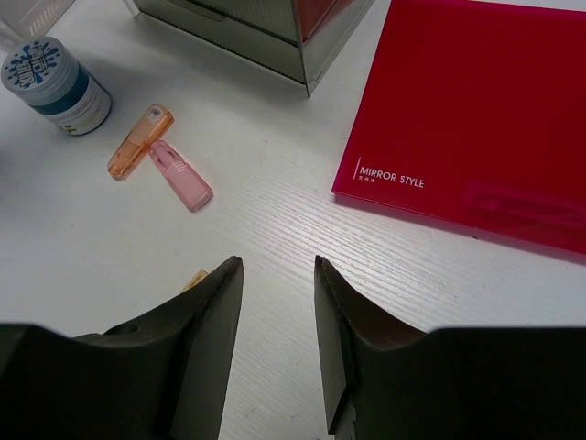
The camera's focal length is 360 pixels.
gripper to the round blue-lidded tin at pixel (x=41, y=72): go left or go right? left
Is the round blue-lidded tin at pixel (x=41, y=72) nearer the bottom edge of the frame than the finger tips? no
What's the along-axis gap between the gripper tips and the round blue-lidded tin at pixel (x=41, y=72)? 224 millimeters
